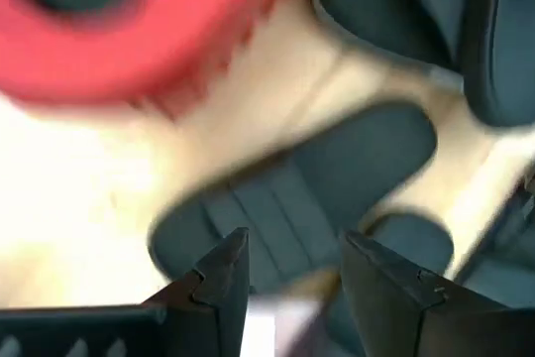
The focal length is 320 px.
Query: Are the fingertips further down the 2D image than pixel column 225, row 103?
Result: yes
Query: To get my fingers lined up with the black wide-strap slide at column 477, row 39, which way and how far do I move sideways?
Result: right: 6.2 inches
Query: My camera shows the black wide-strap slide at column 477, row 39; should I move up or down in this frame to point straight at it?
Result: up
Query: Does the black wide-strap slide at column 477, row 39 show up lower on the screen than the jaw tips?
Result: no
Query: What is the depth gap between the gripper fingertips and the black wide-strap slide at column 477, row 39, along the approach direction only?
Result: roughly 7.1 inches
